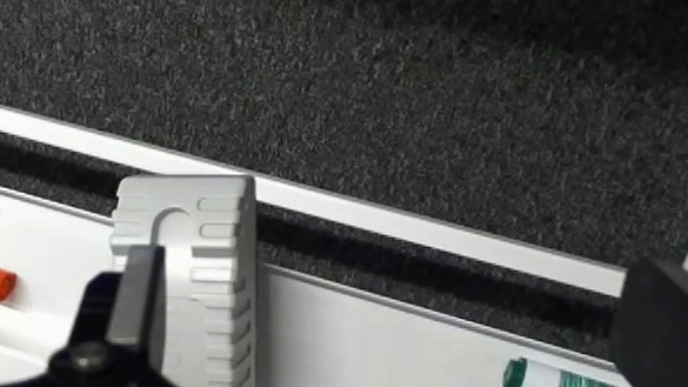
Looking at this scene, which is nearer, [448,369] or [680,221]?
[448,369]

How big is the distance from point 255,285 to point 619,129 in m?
0.730

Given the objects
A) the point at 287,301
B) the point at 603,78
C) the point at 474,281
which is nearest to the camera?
the point at 287,301

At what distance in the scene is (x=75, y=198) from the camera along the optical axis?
109.1 centimetres

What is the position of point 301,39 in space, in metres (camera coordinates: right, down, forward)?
(-0.055, -0.189, 1.015)

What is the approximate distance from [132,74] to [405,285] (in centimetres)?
45.1

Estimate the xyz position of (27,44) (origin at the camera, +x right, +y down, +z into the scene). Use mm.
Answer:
(-426, -205, 1047)

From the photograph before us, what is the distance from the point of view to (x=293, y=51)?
1018mm

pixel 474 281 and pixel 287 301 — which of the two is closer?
pixel 287 301

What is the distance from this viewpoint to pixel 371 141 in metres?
1.034

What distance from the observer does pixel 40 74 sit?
1.055 meters

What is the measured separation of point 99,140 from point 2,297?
0.500 m

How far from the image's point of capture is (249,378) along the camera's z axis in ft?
1.120

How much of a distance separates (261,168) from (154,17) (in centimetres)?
23.9

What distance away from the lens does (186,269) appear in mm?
315

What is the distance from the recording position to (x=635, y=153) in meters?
1.011

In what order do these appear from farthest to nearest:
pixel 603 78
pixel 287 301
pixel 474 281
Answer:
1. pixel 474 281
2. pixel 603 78
3. pixel 287 301

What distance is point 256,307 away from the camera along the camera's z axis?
0.376 m

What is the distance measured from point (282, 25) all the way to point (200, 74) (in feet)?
0.400

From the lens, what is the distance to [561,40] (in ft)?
3.249

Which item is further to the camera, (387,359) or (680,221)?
(680,221)

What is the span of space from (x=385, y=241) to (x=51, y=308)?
697 millimetres

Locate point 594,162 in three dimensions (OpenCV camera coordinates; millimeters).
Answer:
(283, -33, 1016)
